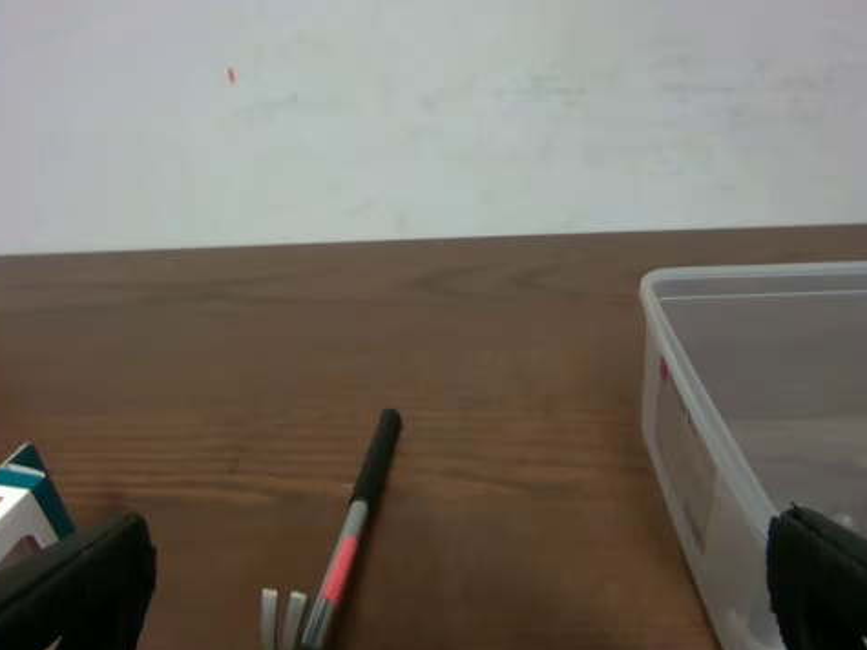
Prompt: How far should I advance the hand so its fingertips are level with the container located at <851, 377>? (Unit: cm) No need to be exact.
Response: 23 cm.

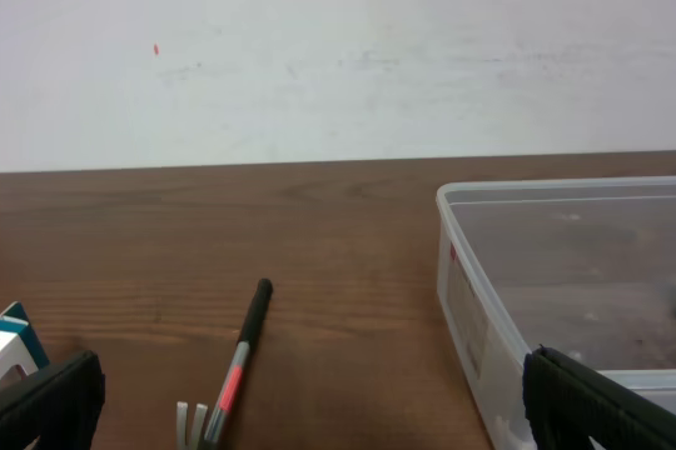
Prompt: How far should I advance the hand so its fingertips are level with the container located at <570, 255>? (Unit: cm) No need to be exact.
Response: 23 cm.

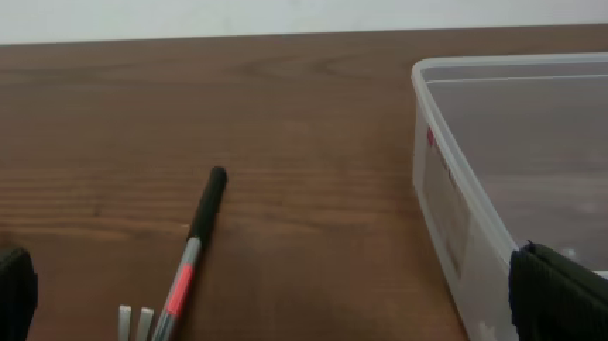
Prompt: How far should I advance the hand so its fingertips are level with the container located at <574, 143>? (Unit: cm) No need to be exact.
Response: 23 cm.

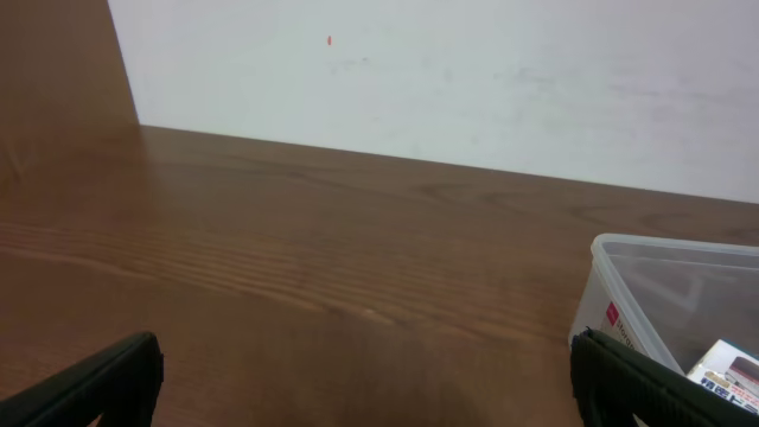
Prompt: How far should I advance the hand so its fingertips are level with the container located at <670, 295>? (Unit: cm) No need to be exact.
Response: 17 cm.

